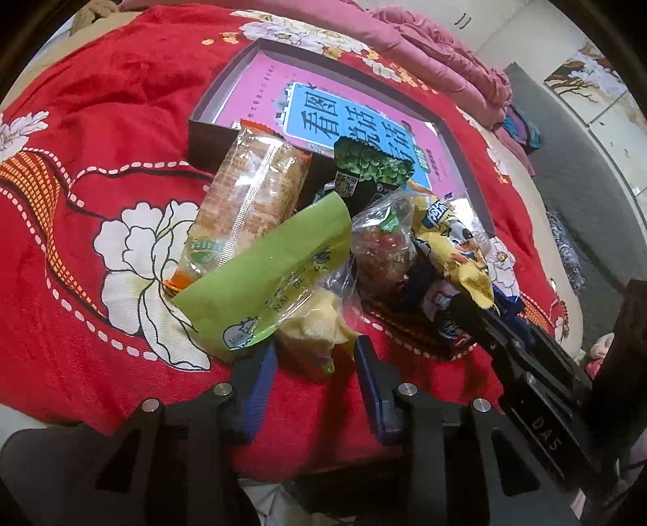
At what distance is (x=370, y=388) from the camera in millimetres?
81

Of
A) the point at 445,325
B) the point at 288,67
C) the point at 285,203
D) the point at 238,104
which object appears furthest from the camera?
the point at 288,67

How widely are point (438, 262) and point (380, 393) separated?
0.249 ft

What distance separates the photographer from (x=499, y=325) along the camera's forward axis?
0.11 m

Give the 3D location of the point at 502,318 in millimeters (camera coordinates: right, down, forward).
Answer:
(109, 24, 117)

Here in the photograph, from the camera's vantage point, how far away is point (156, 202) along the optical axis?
0.381 feet

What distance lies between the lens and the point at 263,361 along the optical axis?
0.09 meters

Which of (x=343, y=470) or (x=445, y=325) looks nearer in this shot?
(x=343, y=470)

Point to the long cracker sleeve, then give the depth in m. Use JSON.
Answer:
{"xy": [251, 202], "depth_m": 0.111}

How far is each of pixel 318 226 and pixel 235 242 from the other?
0.04 metres

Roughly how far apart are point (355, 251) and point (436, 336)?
0.305ft

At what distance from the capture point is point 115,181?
102mm

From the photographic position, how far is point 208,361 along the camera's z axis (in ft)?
0.33

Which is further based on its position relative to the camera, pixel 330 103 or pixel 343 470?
pixel 330 103

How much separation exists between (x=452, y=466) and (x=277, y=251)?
0.10 metres

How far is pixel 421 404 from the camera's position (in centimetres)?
6.8

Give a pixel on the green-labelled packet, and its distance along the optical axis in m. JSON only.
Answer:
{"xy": [267, 279], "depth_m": 0.091}

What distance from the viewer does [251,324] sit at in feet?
0.32

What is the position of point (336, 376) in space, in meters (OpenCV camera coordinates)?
(0.010, 0.054, 0.127)

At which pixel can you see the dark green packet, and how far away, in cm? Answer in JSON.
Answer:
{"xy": [372, 170], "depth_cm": 12.8}
